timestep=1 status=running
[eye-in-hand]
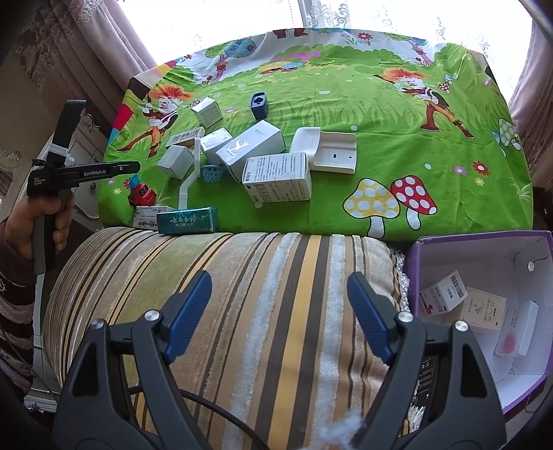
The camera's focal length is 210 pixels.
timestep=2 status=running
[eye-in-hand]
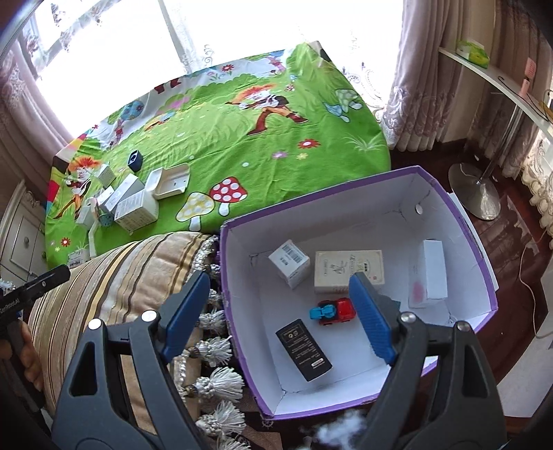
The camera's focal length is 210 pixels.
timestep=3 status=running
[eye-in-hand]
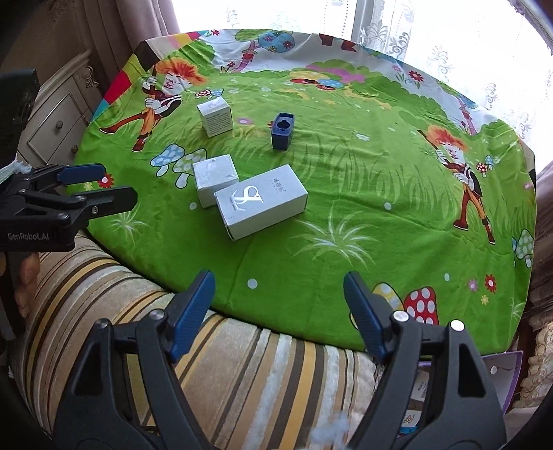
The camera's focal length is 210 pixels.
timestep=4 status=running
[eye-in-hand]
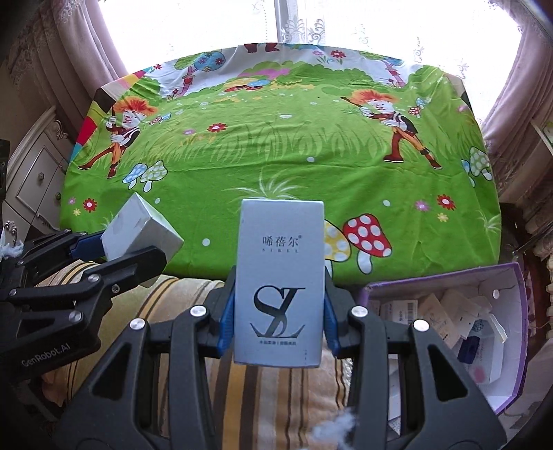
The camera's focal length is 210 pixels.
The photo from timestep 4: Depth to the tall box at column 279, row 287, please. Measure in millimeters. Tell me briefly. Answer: The tall box at column 279, row 287 sits about 93 mm away.
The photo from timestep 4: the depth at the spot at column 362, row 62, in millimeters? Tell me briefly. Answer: About 460 mm.
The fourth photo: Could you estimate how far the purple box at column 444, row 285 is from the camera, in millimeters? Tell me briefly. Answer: Depth: 204 mm.
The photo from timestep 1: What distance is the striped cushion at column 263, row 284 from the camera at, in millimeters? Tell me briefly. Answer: 143 mm or so.
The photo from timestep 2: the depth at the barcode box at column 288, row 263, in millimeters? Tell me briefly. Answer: Looks like 265 mm.
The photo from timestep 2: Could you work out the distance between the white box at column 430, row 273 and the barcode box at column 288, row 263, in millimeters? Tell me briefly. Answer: Best guess: 194 mm.
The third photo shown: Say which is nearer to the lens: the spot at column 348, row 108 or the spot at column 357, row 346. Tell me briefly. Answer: Looks like the spot at column 357, row 346.
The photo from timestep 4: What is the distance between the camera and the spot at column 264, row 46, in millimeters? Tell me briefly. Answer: About 486 mm from the camera.
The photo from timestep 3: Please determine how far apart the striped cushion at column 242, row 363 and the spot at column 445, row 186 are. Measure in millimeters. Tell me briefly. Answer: Approximately 350 mm.
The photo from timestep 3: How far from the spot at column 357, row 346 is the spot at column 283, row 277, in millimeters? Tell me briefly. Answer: 102 mm
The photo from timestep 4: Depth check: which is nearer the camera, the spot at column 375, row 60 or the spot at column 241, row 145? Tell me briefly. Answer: The spot at column 241, row 145 is closer to the camera.
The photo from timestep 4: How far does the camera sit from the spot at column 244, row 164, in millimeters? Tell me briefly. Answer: I'd estimate 299 mm.
